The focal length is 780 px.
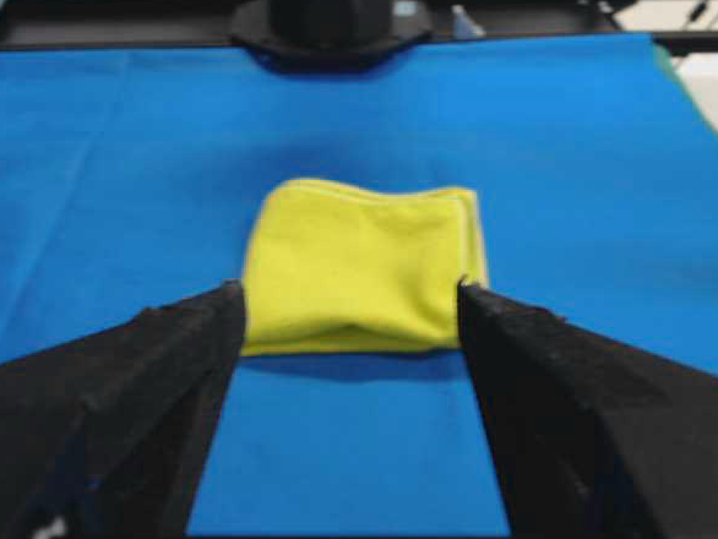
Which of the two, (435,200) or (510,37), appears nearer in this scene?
(435,200)

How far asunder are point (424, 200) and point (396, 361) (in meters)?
0.143

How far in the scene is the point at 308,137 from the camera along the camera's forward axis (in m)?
0.619

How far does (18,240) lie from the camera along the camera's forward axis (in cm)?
50.3

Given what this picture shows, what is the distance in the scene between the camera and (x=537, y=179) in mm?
569

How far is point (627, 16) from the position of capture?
0.880 m

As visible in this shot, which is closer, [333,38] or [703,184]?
[703,184]

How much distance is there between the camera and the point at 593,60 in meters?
0.735

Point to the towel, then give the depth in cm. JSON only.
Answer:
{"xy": [357, 265], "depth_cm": 47.4}

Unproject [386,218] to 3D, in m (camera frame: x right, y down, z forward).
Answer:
(0.018, -0.033, 0.506)

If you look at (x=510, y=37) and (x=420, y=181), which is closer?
(x=420, y=181)

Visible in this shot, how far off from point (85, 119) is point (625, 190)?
16.86 inches

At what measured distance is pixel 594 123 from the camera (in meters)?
0.639

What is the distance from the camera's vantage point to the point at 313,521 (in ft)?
1.114

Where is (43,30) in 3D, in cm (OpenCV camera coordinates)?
(-33.5, -25.4, 81.9)

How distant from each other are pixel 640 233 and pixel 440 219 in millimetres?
133

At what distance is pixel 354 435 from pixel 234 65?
0.456 m

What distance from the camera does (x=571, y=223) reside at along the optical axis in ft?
1.719
